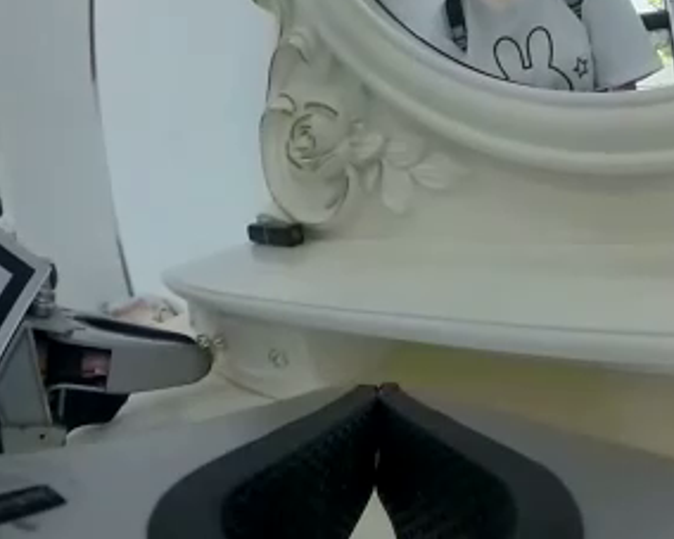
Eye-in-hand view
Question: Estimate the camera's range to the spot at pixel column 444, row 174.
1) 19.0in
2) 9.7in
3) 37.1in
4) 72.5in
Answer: 2

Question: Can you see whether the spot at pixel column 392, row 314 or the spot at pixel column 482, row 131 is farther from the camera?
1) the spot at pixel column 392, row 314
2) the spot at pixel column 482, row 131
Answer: 2

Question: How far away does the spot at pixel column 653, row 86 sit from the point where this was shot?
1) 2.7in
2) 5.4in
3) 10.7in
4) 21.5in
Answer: 2

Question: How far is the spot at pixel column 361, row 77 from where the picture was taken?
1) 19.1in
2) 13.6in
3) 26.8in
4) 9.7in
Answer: 4

